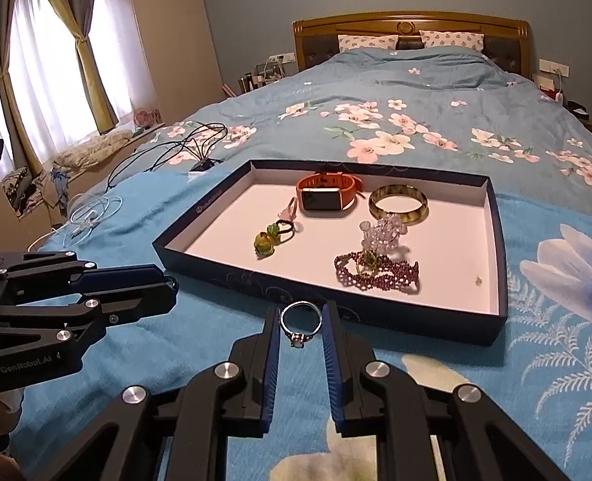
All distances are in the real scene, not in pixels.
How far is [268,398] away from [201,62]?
3.070 m

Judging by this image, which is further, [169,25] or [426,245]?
[169,25]

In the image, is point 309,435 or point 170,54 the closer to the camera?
point 309,435

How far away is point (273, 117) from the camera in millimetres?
968

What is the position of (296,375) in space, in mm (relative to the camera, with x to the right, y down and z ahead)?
(0, 86, 178)

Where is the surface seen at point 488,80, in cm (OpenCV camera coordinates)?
(104.6, -87.1, 122.3)

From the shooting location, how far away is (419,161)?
1.683 ft

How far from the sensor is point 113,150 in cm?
191.6

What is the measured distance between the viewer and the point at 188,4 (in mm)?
2046

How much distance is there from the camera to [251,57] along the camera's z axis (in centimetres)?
242.1

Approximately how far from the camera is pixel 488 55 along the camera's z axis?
4.599ft

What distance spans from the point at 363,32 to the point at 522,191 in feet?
6.470

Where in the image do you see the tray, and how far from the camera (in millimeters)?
(421, 317), 171 millimeters

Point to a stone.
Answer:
(298, 342)

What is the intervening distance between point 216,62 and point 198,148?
2293 millimetres

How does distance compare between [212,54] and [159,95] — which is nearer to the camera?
[159,95]

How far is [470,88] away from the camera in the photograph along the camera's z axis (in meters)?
1.163

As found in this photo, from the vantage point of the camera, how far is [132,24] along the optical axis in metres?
1.735

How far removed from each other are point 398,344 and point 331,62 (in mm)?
1988
